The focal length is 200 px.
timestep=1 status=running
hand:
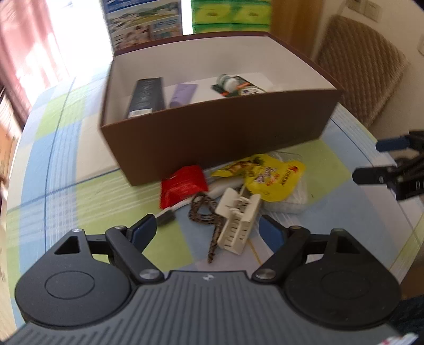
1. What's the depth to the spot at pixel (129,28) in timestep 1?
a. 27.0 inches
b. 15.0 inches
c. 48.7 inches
b
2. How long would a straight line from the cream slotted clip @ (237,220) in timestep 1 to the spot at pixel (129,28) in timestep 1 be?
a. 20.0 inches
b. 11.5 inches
a
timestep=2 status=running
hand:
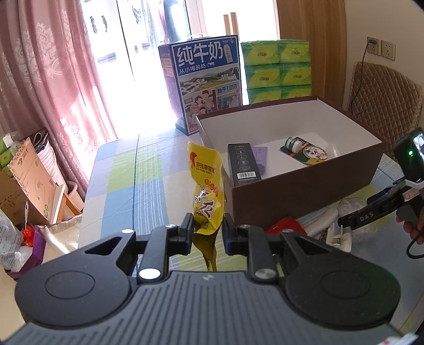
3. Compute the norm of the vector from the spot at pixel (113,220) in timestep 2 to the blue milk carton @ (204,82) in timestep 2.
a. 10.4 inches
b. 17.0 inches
b
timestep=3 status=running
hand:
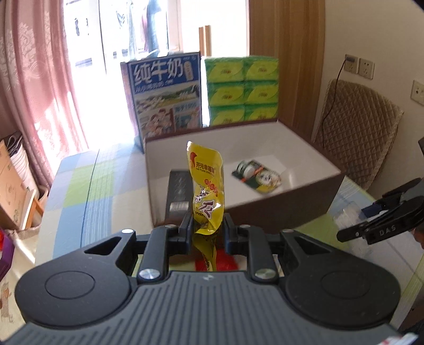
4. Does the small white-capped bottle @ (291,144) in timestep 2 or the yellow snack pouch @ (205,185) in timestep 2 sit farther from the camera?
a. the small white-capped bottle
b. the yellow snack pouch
a
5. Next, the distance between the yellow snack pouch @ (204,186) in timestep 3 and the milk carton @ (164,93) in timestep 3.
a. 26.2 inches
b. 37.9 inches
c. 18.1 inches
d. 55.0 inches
c
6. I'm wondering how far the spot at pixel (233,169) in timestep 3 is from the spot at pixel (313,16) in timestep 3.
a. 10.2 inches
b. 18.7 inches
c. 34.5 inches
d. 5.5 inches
c
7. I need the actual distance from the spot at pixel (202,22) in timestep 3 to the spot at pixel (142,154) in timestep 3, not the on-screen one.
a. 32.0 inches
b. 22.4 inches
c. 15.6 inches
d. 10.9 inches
a
